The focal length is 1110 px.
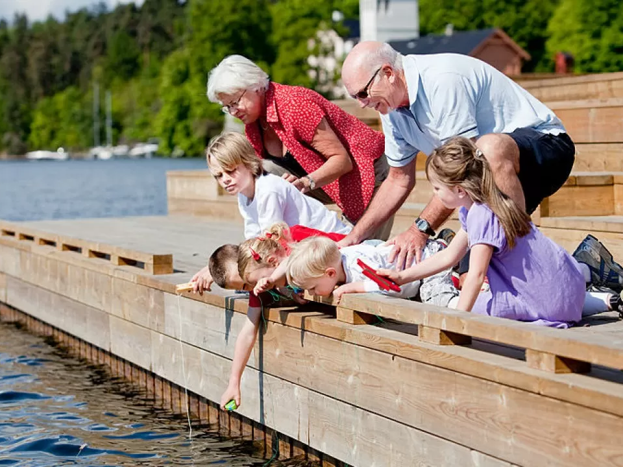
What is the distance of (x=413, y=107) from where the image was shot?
16.4 feet

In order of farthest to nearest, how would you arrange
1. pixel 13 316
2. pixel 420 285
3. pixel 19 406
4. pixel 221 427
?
pixel 13 316
pixel 19 406
pixel 221 427
pixel 420 285

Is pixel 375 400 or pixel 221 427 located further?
pixel 221 427

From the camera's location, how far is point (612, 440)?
3587mm

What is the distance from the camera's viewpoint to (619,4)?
55574mm

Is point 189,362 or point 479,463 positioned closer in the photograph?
point 479,463

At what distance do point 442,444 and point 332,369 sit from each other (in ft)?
3.16

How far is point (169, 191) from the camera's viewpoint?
44.6ft

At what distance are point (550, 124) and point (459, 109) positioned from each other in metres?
0.54

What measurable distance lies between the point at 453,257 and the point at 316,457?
1.57 metres

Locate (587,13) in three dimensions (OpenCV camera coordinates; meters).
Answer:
(14.14, -11.25, 57.06)

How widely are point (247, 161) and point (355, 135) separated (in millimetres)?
897

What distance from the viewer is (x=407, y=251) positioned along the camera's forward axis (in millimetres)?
5106

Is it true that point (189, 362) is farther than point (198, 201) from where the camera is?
No

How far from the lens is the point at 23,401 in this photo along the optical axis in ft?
27.3

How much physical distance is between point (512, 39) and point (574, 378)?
232 ft

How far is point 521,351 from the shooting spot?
450 cm

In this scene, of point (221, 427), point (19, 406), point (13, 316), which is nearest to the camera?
point (221, 427)

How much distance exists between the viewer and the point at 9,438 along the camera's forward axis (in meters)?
7.22

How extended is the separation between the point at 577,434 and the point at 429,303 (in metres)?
1.33

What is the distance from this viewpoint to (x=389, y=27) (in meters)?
63.9

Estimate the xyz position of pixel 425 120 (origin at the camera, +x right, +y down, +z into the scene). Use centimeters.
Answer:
(51, -51, 499)

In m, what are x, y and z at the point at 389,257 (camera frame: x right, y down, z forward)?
(0.36, 0.11, 5.12)
